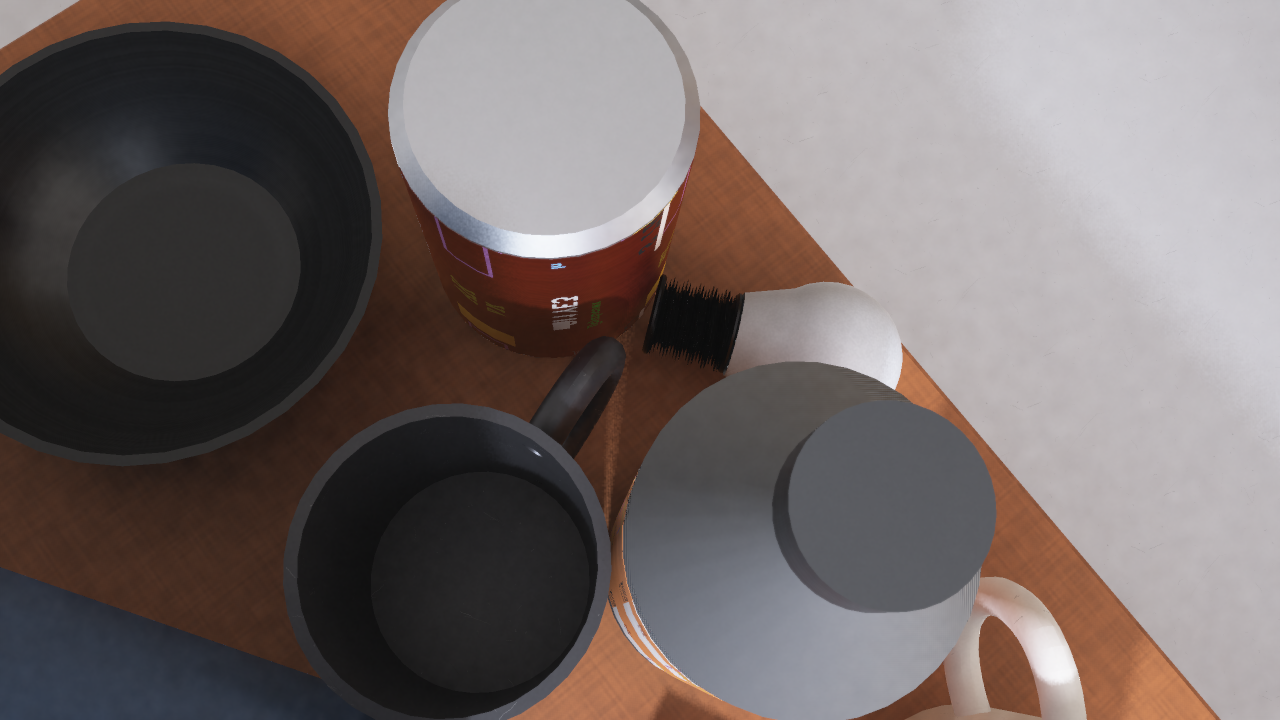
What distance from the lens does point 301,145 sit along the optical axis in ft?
1.173

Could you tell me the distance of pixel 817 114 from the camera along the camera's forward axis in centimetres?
111.9

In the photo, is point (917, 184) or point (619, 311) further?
point (917, 184)

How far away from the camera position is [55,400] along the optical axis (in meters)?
0.334

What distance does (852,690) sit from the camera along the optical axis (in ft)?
0.670

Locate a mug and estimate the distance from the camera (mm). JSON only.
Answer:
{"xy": [456, 554], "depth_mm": 347}

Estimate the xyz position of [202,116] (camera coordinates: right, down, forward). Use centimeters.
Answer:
(-13.9, -7.7, 36.3)

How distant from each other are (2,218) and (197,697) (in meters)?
0.188

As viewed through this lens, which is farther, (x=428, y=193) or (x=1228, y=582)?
(x=1228, y=582)

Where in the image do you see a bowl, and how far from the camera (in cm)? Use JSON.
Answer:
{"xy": [173, 241], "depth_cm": 36.4}

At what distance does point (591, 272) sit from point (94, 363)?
172 millimetres

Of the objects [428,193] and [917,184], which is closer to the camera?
[428,193]

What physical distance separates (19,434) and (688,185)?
214 mm

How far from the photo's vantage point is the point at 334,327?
338 millimetres

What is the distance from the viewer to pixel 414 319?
1.204ft

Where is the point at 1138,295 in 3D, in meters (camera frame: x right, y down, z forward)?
(0.478, -0.062, 1.097)

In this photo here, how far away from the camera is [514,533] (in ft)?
1.147

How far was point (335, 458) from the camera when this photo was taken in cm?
25.6

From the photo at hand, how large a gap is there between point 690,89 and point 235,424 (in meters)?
0.160
